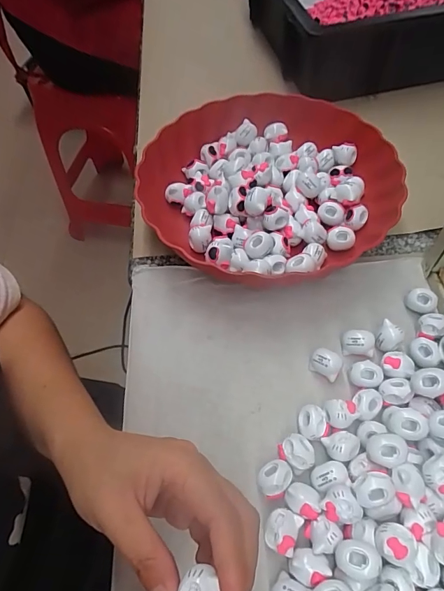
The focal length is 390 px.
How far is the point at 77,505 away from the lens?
0.195 metres

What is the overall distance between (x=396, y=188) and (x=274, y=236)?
123 mm

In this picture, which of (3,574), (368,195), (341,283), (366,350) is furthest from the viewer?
(368,195)

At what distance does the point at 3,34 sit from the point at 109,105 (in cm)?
24.5

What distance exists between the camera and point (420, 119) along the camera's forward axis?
1.692 ft

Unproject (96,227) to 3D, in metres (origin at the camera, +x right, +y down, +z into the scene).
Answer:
(-0.404, -0.211, 1.330)

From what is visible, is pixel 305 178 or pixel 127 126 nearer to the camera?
pixel 305 178

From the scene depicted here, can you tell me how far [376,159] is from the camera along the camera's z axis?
39.8 centimetres

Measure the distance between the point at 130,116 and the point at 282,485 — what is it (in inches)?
39.06

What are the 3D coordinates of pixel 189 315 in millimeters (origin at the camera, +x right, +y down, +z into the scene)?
(-28, 20, 349)

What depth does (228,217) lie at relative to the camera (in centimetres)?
38.3

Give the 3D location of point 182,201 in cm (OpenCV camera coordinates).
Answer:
(-3.8, -9.1, 40.8)

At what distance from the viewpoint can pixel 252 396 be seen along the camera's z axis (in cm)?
30.6

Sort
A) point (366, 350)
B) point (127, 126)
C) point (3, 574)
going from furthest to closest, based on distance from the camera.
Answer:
point (127, 126) > point (366, 350) > point (3, 574)

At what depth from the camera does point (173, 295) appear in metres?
0.361

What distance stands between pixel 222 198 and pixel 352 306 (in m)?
0.156

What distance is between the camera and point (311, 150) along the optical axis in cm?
43.6

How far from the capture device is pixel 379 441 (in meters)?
0.249

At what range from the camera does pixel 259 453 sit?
281 millimetres

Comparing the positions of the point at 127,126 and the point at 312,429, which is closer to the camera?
the point at 312,429

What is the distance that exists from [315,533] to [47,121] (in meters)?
1.202

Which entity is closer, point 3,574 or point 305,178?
point 3,574

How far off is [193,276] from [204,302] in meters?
0.030
